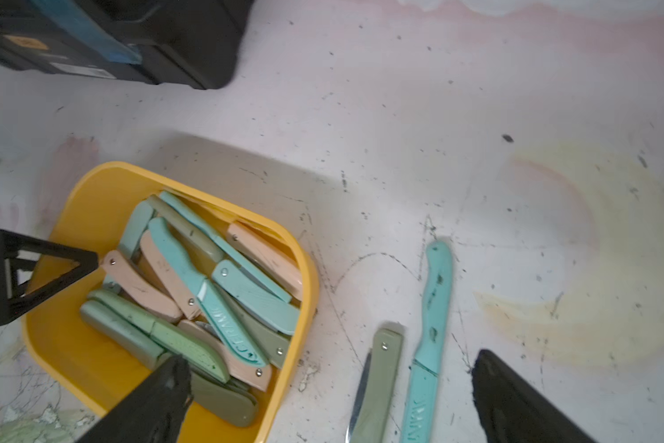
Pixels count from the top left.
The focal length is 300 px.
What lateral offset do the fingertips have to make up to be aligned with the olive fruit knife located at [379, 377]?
About 3.9 cm to the right, I think.

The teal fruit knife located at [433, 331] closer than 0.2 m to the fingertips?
Yes

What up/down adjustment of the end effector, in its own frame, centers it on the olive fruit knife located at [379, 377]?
It's 12.1 cm down in the gripper's frame.

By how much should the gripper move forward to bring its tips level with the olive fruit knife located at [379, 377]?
The olive fruit knife located at [379, 377]: 8.2 cm.

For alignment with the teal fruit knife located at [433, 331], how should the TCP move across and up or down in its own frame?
Move the gripper 7.7 cm to the right and 9.0 cm down.

